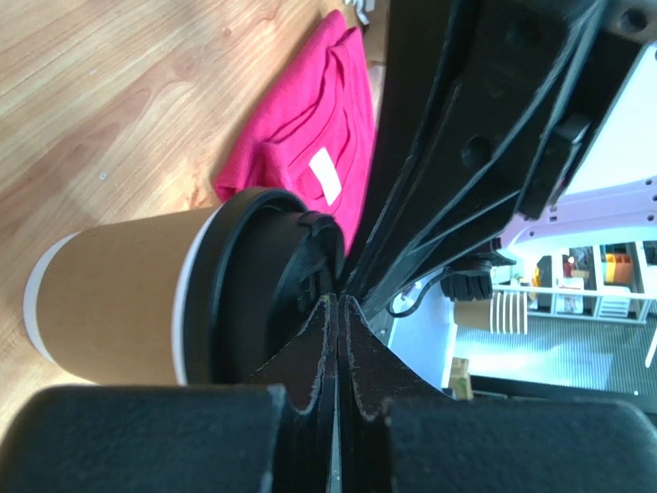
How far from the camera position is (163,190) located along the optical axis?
0.235m

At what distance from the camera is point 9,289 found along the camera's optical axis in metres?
0.167

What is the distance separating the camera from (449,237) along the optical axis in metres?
0.177

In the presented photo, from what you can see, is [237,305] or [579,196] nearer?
[237,305]

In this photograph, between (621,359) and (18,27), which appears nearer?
(18,27)

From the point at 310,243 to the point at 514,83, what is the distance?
7.4 cm

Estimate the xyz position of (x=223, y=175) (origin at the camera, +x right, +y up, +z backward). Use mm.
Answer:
(-63, 42, -268)

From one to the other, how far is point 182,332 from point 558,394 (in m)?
4.448

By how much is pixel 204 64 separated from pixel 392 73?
168 millimetres

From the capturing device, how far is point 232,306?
0.126 m

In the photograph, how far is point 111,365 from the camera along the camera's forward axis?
0.477 ft

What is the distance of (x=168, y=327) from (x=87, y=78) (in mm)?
131

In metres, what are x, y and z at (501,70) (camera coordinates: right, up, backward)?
(0.044, 0.044, -0.111)

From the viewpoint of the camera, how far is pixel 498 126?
0.118 meters

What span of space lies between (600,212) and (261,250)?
405 millimetres

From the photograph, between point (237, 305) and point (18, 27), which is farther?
point (18, 27)

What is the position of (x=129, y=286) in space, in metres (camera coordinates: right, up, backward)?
(-0.061, -0.012, -0.137)

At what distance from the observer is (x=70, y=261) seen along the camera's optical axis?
0.161 meters

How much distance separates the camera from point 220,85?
274 mm

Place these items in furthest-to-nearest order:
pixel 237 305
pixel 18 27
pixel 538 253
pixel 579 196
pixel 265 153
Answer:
pixel 538 253
pixel 579 196
pixel 265 153
pixel 18 27
pixel 237 305

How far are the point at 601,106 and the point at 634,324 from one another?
183.72 inches

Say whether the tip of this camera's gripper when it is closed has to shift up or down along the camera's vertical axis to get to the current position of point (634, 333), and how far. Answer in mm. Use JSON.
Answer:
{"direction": "down", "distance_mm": 762}

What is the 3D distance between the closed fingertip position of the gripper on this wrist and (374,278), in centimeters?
1.6

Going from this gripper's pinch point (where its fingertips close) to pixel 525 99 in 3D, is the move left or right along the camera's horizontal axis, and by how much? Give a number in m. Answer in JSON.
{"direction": "right", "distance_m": 0.047}

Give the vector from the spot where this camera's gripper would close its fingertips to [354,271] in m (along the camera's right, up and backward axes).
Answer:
(0.006, 0.012, -0.006)

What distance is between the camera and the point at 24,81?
0.171 meters

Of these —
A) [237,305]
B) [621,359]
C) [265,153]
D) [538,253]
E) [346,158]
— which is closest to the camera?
[237,305]
